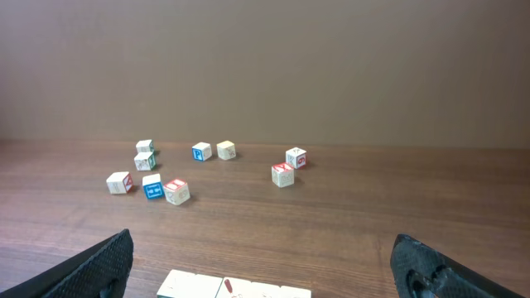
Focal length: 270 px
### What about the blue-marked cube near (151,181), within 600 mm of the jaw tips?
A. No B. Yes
B. Yes

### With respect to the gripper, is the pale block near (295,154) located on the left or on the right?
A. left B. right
B. right

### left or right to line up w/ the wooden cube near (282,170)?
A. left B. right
B. right

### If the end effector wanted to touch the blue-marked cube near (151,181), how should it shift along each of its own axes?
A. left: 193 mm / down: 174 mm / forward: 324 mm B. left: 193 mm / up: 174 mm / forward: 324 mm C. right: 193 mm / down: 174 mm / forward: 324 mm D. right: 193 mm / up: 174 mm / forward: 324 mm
A. left: 193 mm / down: 174 mm / forward: 324 mm

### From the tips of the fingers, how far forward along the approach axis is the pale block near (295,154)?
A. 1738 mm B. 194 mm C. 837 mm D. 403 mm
D. 403 mm

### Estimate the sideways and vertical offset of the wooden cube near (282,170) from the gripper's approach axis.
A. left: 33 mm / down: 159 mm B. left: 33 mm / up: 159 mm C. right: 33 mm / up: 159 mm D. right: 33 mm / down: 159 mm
D. right: 33 mm / down: 159 mm

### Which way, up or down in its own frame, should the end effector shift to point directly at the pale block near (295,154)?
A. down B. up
A. down

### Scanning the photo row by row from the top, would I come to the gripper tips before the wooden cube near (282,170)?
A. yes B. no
B. no

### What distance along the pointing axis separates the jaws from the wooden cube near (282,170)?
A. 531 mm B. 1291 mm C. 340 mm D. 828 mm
C. 340 mm

